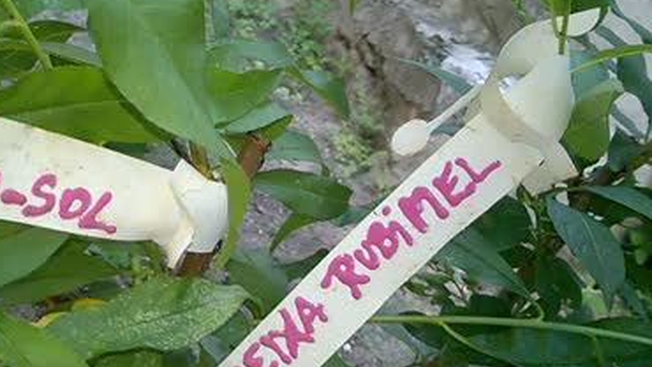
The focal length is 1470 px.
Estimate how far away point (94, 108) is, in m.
0.452
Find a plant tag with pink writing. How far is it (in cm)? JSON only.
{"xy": [404, 230], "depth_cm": 45.2}
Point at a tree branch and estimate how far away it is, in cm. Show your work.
Location: (251, 170)
Edge pixels: (189, 276), (261, 134)
Size in pixels = sqrt((261 - 189)^2 + (276 - 134)^2) = 159 px
Actual size: about 5.2 cm
Distance = focal length * actual size / size in pixels = 1470 * 5.2 / 159 = 48.1 cm
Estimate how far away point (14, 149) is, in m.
0.427
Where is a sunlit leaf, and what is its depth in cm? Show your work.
Location: (150, 316)
Edge pixels: (53, 336), (247, 295)
Size in pixels = sqrt((247 - 53)^2 + (336 - 295)^2) = 198 px
Actual size: about 6.2 cm
Distance = focal length * actual size / size in pixels = 1470 * 6.2 / 198 = 46.0 cm
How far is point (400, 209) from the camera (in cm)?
45.1
